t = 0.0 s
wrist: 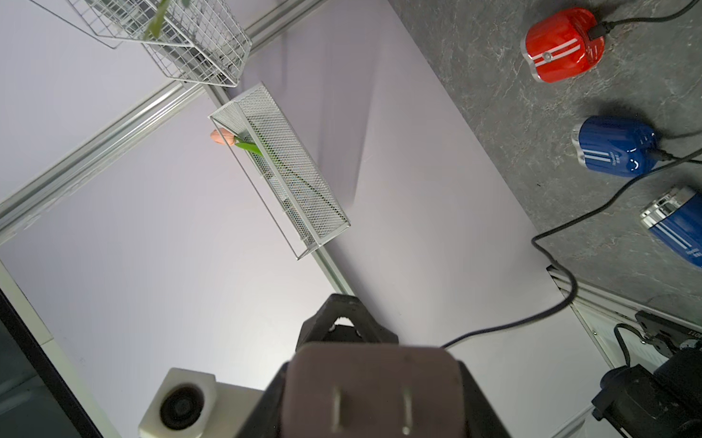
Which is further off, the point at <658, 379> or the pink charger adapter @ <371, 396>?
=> the point at <658, 379>
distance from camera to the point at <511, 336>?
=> 68.8 cm
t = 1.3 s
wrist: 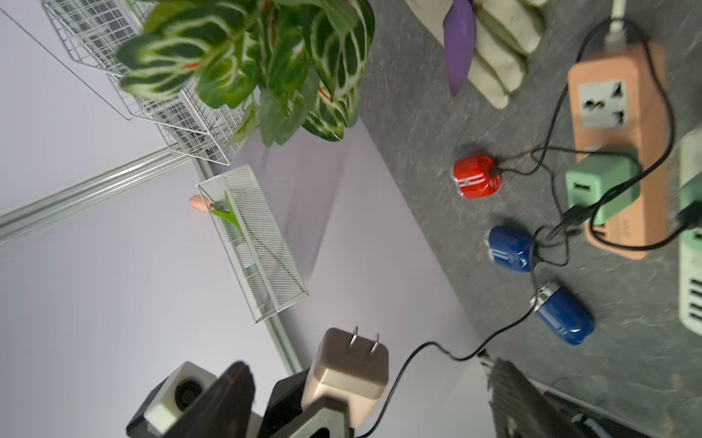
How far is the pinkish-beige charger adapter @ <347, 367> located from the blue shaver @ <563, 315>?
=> 32.9 cm
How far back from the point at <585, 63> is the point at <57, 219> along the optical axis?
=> 49.0 cm
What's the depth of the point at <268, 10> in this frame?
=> 15.5 cm
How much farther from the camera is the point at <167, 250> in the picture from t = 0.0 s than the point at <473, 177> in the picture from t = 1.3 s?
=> 29.0 cm
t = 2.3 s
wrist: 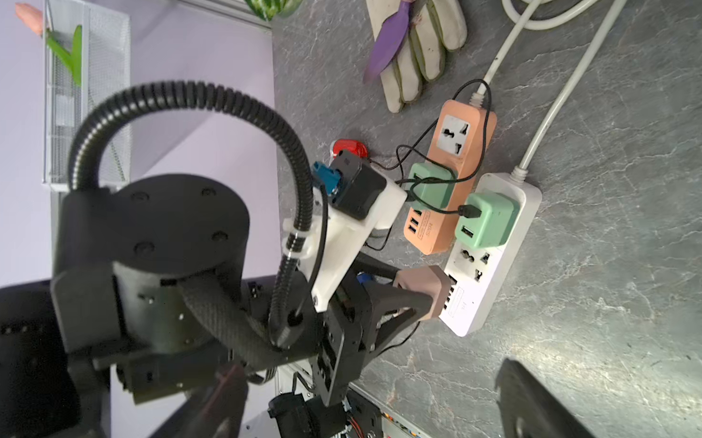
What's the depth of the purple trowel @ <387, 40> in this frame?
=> 41.6 cm
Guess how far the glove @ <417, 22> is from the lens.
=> 38.1 cm
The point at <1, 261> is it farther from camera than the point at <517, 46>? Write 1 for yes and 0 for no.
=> 1
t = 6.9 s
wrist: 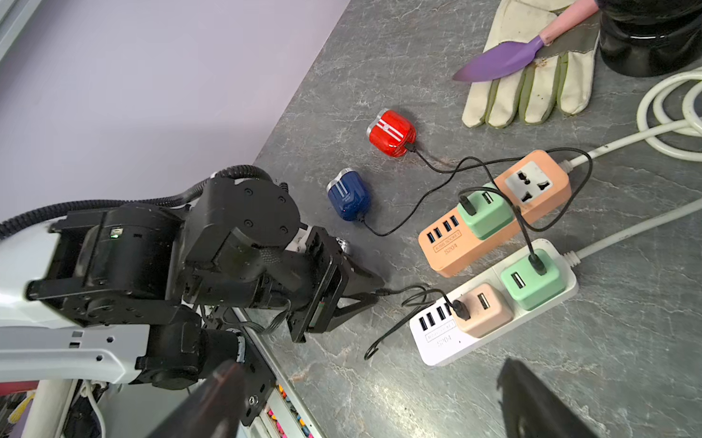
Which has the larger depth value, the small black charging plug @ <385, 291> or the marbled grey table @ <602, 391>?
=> the small black charging plug
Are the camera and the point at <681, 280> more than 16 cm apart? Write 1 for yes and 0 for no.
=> 1
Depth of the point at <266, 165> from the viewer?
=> 66.3 cm
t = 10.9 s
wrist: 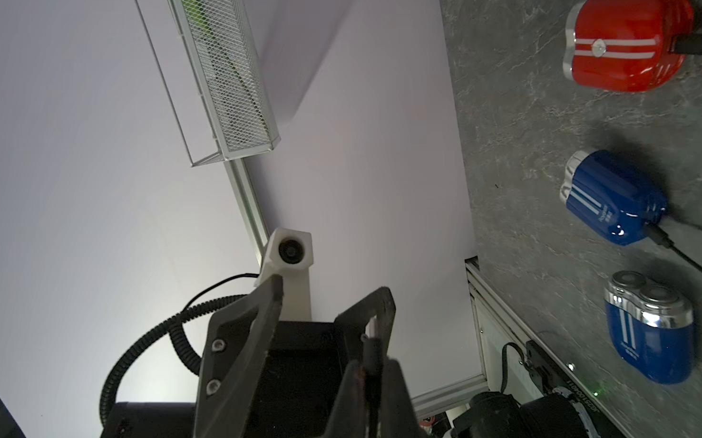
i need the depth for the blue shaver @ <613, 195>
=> 21.9 cm
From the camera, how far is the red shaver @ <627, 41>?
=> 17.4 cm
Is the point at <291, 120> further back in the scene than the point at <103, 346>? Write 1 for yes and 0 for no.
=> 0
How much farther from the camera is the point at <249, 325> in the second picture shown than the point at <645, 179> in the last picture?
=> 52.0 cm
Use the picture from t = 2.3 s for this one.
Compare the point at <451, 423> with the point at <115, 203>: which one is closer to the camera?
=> the point at <115, 203>
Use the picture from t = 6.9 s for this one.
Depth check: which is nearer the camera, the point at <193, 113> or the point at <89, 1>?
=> the point at <89, 1>
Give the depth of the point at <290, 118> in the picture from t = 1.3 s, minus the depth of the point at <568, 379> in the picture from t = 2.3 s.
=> -8.8 cm
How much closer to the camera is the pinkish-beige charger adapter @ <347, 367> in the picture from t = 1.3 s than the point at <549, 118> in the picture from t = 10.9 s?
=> 12.1 cm
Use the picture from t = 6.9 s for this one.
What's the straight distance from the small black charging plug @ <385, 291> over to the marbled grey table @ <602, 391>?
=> 22.0 cm
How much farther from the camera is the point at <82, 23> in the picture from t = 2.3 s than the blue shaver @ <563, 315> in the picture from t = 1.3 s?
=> 14.2 cm
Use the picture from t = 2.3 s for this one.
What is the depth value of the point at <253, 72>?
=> 79.3 cm
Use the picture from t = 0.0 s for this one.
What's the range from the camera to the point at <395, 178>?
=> 67.4 cm
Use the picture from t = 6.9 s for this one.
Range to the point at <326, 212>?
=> 51.4 cm
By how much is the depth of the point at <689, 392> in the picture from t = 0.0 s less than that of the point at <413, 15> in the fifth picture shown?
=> 16.3 cm
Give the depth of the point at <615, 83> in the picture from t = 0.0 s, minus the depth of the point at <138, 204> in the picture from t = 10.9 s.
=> -29.9 cm
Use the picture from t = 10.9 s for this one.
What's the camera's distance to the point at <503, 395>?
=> 40.1 cm
